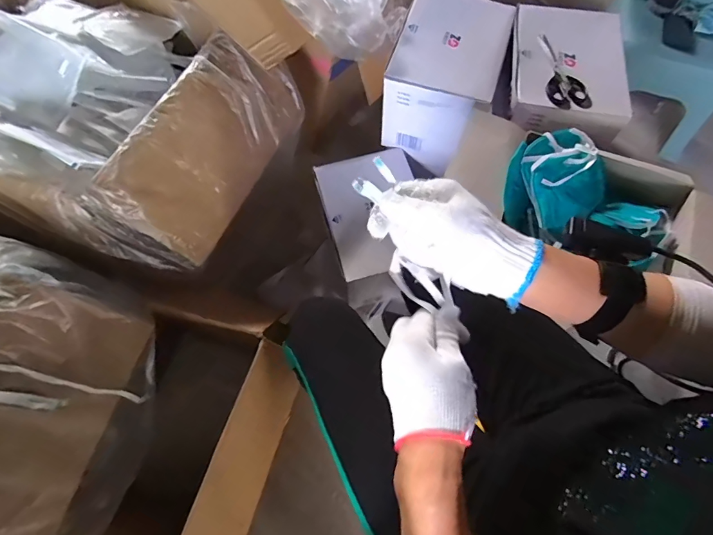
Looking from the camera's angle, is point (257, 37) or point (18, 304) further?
point (257, 37)

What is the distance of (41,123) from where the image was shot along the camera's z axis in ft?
2.094

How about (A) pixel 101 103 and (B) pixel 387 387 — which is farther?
(A) pixel 101 103

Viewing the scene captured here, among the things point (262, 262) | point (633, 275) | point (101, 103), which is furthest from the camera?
point (262, 262)

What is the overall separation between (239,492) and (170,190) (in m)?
0.475

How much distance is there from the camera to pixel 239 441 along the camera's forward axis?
2.076 feet

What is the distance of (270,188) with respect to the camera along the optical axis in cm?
119.7

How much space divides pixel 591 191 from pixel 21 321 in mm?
801

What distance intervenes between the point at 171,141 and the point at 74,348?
0.331 metres

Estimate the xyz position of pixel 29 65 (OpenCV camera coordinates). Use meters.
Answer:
(-0.499, -0.309, 0.627)

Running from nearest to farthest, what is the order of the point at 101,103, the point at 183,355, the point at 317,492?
the point at 101,103 → the point at 183,355 → the point at 317,492

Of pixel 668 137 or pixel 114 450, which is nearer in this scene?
pixel 114 450

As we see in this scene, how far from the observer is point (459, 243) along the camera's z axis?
333mm

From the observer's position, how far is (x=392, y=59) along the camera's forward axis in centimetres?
71.2

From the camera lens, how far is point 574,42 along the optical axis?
0.753 meters

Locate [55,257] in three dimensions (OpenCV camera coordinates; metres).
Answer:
(-0.433, -0.015, 0.602)

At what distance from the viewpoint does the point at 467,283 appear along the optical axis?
359 millimetres

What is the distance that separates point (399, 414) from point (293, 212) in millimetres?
991

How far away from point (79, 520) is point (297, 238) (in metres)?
0.845

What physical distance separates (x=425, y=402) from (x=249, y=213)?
1019 millimetres

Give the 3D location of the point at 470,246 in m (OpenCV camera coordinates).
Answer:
(0.095, -0.018, 0.332)

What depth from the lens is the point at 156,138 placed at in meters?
0.630

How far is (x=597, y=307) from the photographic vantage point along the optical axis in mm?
330
